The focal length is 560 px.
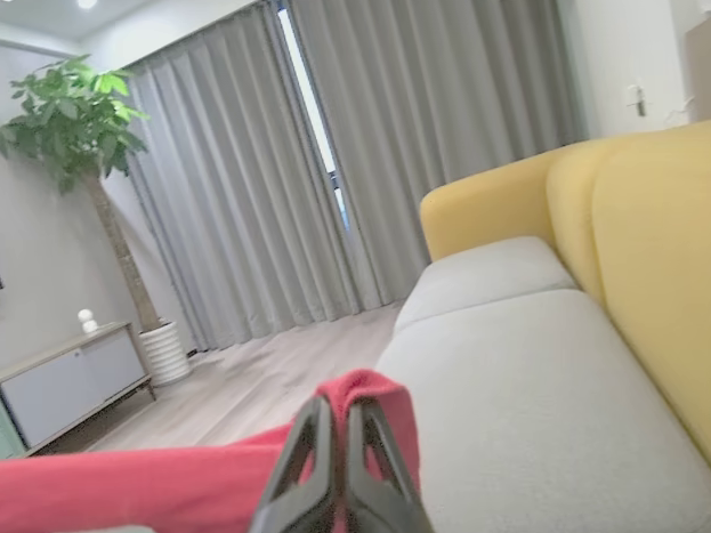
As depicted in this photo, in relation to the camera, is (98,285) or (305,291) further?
(305,291)

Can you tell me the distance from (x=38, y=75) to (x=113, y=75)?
40.4 centimetres

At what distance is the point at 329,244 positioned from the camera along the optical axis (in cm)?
386.0

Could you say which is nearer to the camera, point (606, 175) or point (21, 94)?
point (606, 175)

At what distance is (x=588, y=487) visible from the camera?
61.6 centimetres

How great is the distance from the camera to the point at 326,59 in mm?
3699

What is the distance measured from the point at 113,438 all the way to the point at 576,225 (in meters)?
2.275

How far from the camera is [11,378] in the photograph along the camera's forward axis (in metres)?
2.308

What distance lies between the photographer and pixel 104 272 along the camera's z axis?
140.05 inches

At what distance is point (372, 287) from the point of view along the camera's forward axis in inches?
151.00

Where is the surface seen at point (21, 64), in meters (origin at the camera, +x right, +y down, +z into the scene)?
(-1.997, -1.199, 3.498)

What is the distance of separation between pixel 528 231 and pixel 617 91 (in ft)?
2.095

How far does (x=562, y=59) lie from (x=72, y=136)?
276.3cm

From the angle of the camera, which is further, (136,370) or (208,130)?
(208,130)

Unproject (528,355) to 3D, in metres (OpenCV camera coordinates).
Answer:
(0.327, 0.168, 1.059)

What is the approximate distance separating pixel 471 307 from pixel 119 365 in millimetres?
2149

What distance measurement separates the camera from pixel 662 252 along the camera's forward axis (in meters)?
0.819

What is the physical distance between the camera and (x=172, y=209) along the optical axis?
4.090 m

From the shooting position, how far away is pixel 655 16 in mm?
1716

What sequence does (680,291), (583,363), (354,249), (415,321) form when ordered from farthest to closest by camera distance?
(354,249) > (415,321) > (583,363) > (680,291)

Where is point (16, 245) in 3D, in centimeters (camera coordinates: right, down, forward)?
(-181.4, -11.3, 299.3)

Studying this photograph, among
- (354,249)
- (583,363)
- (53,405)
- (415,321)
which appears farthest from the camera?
(354,249)

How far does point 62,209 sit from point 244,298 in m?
1.298
